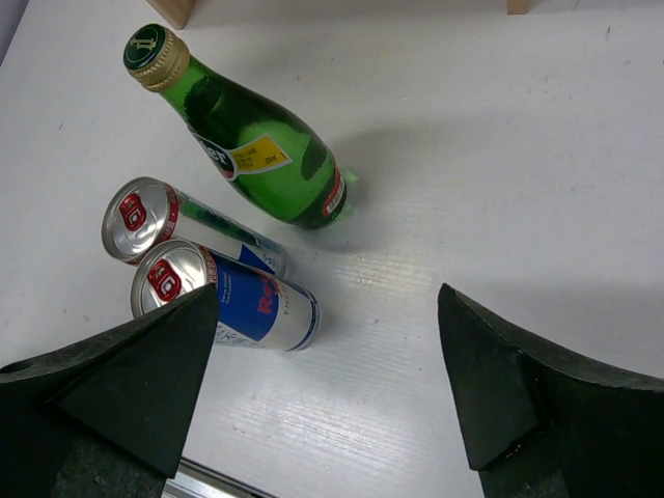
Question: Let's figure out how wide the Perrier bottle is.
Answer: 0.047 meters

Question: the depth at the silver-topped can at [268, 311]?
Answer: 0.249 meters

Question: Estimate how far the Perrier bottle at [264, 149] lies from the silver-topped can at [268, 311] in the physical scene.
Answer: 0.096 meters

